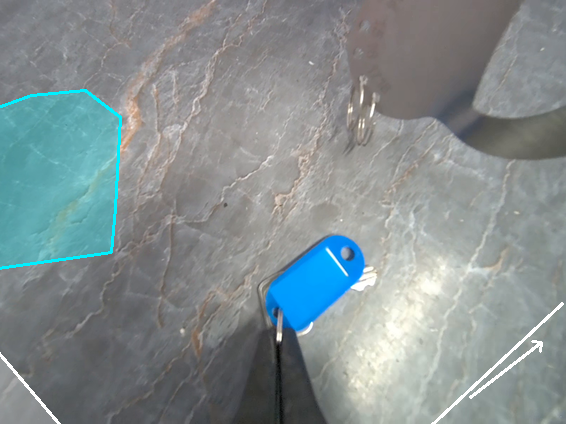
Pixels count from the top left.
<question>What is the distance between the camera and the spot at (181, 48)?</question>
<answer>14.4cm</answer>
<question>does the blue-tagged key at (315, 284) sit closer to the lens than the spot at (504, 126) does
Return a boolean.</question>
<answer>True</answer>
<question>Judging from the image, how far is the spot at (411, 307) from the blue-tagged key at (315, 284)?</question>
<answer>4.3cm</answer>
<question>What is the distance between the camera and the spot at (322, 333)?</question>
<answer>10.3cm</answer>
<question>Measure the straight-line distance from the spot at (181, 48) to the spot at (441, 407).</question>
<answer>21.4cm</answer>
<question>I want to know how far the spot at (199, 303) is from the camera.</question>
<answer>10.5cm</answer>
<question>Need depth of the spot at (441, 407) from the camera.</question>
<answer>9.7cm</answer>
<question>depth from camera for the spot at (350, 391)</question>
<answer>9.8cm</answer>
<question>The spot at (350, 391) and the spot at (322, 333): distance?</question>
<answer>2.2cm</answer>
